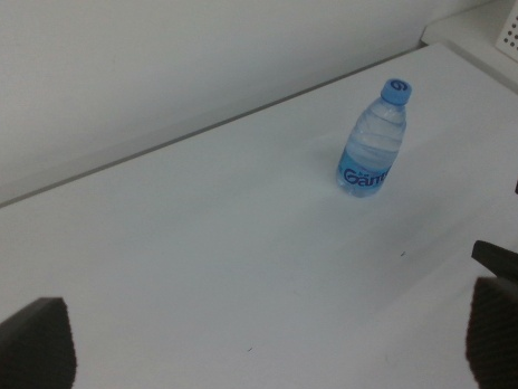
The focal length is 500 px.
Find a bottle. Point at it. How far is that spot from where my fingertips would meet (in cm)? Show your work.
Where the fingertips would meet: at (270, 325), depth ≈ 11.9 cm
Bottle: at (374, 143), depth ≈ 61.9 cm
Ahead = object depth − fingertip depth = 61.9 − 11.9 = 50.0 cm
Right of the fingertips ≈ 14.3 cm
Down from the fingertips ≈ -10.2 cm
Distance = √(ahead² + right² + down²) = √(50.0² + 14.3² + (-10.2)²) = 53.0 cm
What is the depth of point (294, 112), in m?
0.769
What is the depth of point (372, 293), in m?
0.583
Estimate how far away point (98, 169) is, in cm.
70.2
